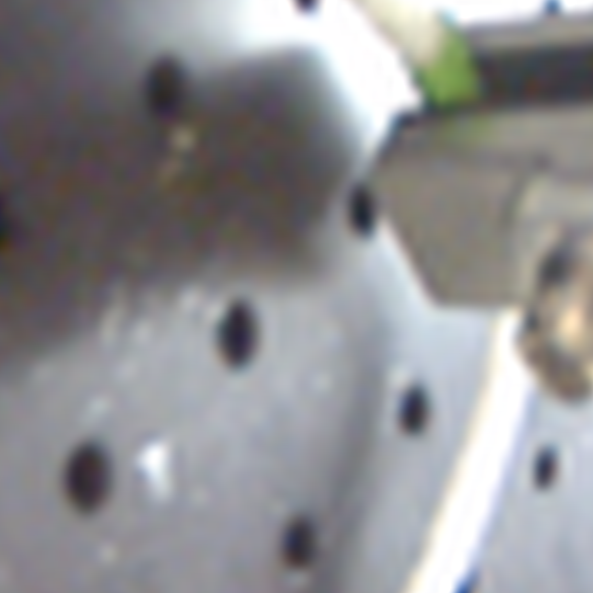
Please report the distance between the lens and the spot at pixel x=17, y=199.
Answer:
approximately 4.9 inches
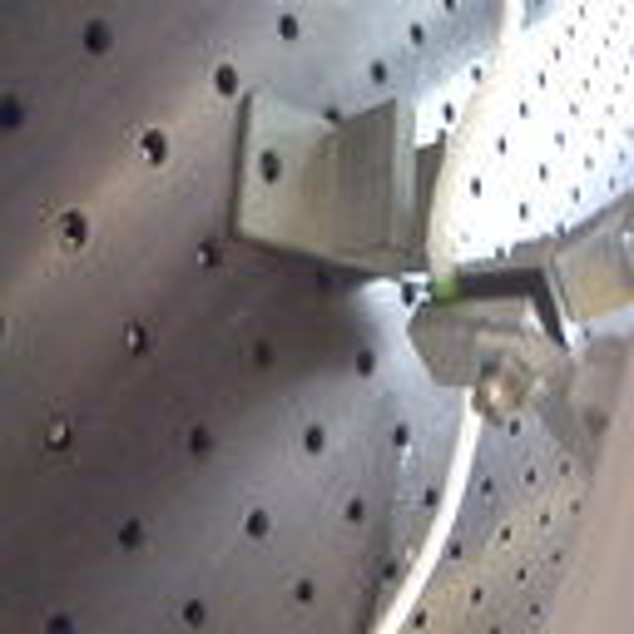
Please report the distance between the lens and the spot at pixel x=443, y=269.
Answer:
approximately 5.1 inches
